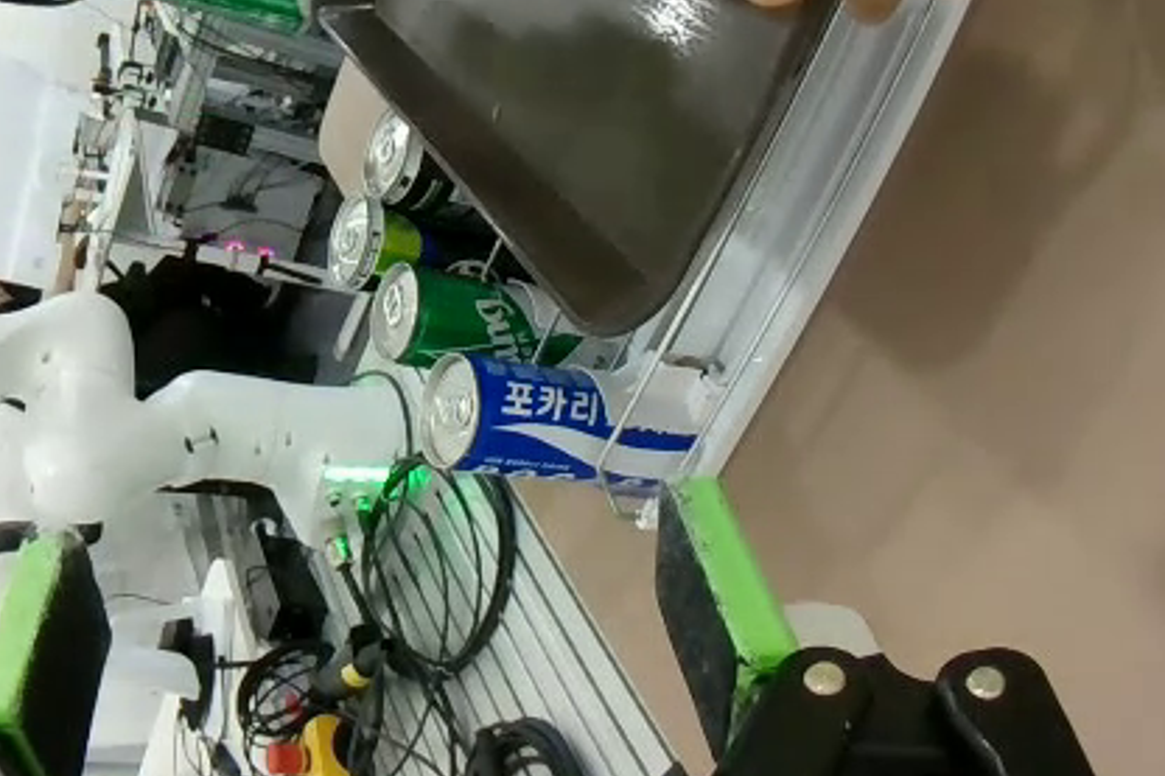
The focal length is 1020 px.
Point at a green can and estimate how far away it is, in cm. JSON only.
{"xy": [432, 315], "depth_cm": 49.6}
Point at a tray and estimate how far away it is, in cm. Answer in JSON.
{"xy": [595, 96], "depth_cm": 38.4}
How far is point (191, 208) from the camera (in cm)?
344.0
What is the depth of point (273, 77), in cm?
289.2
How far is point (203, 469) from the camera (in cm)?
96.5
